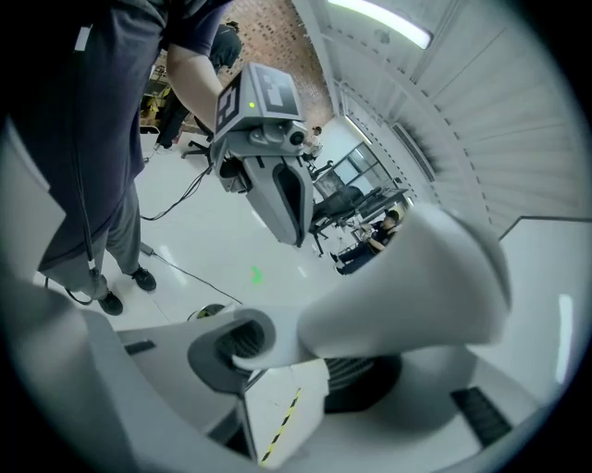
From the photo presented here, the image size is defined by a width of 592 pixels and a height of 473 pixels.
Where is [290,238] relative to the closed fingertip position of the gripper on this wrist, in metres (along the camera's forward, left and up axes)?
(0.049, -0.003, 0.048)

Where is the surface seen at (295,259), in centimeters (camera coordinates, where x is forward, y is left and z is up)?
(193.2, -1.5, -35.4)

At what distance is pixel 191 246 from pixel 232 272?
0.41 metres

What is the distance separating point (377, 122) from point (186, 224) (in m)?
3.94

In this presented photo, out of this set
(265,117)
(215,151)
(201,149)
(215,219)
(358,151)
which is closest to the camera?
(265,117)

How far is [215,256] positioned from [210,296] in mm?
348

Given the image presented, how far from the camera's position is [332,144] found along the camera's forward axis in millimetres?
4118

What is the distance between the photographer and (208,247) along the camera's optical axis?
110.5cm

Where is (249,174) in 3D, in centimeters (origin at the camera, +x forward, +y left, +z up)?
(13.3, 4.6, 6.1)

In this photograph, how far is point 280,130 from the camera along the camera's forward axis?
136 millimetres

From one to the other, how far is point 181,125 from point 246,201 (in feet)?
4.29

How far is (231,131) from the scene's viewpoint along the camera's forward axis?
11.2 cm

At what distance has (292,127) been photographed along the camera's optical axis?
5.20 inches

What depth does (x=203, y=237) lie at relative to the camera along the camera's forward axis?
1.11m

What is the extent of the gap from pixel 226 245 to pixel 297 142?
1.30 meters

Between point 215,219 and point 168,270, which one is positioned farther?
point 215,219

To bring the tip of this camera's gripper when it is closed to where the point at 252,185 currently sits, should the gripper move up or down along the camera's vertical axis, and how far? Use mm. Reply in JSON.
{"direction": "up", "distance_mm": 109}

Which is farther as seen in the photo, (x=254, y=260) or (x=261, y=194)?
(x=254, y=260)

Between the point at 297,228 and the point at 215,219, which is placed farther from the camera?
the point at 215,219

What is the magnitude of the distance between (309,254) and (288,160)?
7.110 feet

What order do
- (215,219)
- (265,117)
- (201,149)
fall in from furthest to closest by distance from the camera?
(201,149) → (215,219) → (265,117)

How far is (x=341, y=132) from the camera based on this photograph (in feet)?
12.63

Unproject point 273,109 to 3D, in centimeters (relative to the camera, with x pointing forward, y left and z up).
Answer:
(10.6, 2.0, 11.9)

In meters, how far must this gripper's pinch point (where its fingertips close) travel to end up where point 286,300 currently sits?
1.47

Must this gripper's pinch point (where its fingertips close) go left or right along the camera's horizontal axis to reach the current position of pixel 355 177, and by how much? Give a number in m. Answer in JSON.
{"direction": "right", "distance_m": 2.072}

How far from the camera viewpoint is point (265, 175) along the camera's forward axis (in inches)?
5.47

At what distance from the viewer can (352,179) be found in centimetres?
436.0
